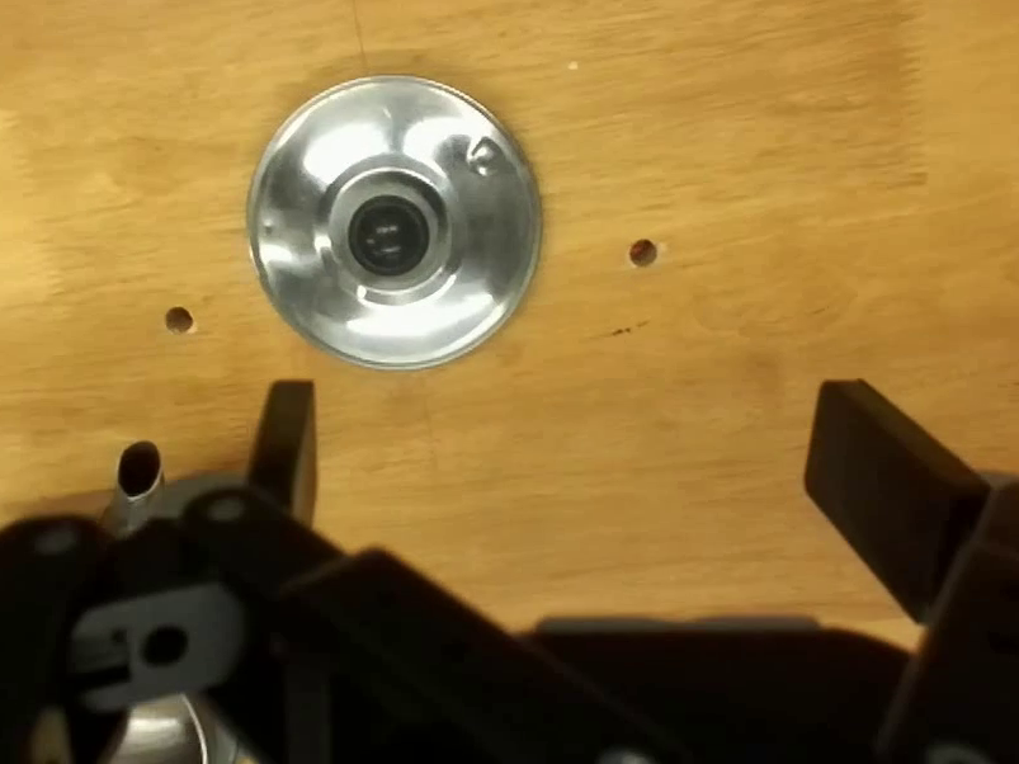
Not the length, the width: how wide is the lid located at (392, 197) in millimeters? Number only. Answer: 92
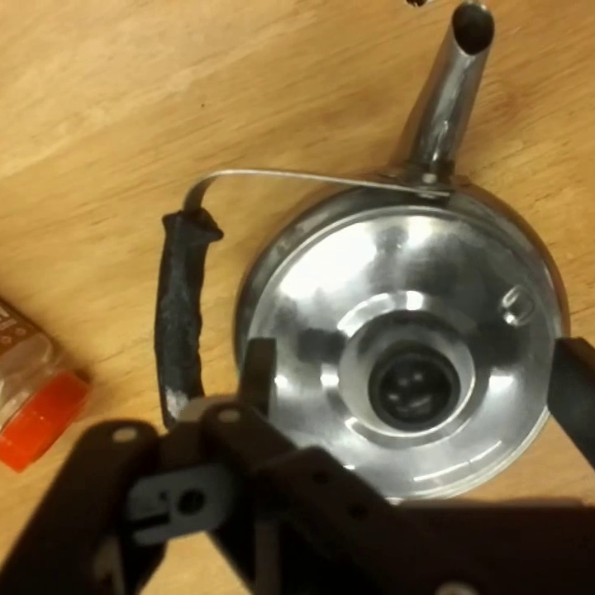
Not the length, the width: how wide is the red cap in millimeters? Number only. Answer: 18
